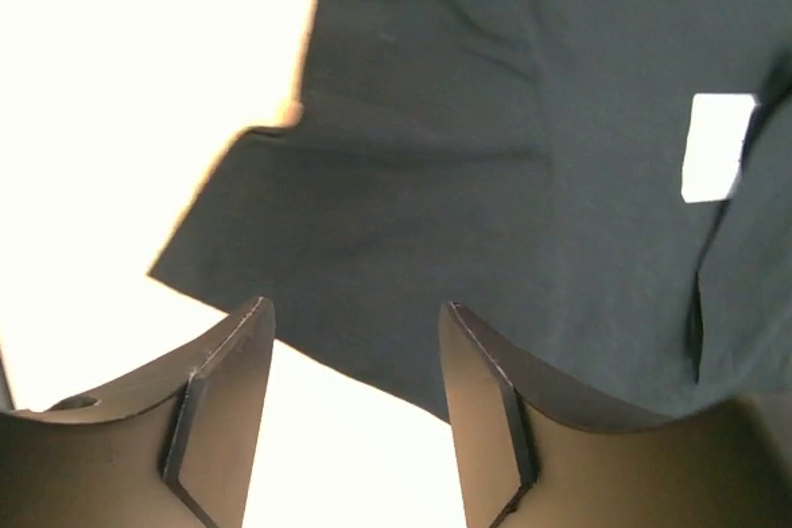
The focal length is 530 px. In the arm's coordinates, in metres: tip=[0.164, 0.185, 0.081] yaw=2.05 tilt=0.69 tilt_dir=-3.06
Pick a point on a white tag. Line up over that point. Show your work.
White tag: at (718, 113)
Going straight down, the gripper lands at: (302, 251)
Offset right in the image ≈ 0.209 m
Offset up in the image ≈ 0.057 m
Image right, in the arm's axes = (cos(yaw), sin(yaw)) = (cos(2.05), sin(2.05)) = (-0.461, 0.887)
Image up, in the arm's axes = (-sin(yaw), cos(yaw)) = (-0.887, -0.461)
Move = offset right × image right + offset up × image up = 0.209 × (-0.461, 0.887) + 0.057 × (-0.887, -0.461) = (-0.147, 0.159) m
New position = tip + move = (0.164, 0.185) + (-0.147, 0.159) = (0.017, 0.344) m
Distance to move = √((-0.147)² + 0.159²) = 0.217 m
Lined up to begin with (within 0.02 m)? 0.217 ≥ 0.02, so no
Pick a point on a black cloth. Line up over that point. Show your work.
Black cloth: at (482, 156)
Going straight down, the gripper lands at: (302, 251)
Offset right in the image ≈ 0.079 m
Offset up in the image ≈ 0.037 m
Image right, in the arm's axes = (cos(yaw), sin(yaw)) = (cos(2.05), sin(2.05)) = (-0.461, 0.887)
Image up, in the arm's axes = (-sin(yaw), cos(yaw)) = (-0.887, -0.461)
Move = offset right × image right + offset up × image up = 0.079 × (-0.461, 0.887) + 0.037 × (-0.887, -0.461) = (-0.069, 0.053) m
New position = tip + move = (0.164, 0.185) + (-0.069, 0.053) = (0.095, 0.238) m
Distance to move = √((-0.069)² + 0.053²) = 0.087 m
Lined up to begin with (within 0.02 m)? 0.087 ≥ 0.02, so no
